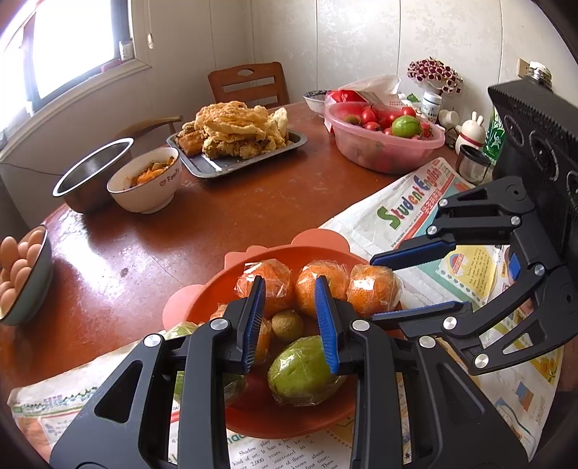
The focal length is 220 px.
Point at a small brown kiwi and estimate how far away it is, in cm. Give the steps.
Location: (287, 325)
Endpoints: (272, 333), (303, 318)
Apparent size = sqrt((303 - 272)^2 + (333 - 318)^2) = 34 px
Real size: about 2.3 cm
Distance from the camera = focal length * real size / apparent size = 220 * 2.3 / 34 = 14.9 cm
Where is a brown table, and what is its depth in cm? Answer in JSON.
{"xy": [217, 217], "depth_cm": 25.4}
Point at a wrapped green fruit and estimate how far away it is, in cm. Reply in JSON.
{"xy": [303, 372], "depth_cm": 10.0}
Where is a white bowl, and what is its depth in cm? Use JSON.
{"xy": [145, 184], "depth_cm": 21.4}
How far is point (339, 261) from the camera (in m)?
0.172
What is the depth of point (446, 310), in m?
0.088
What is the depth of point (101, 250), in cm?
21.9
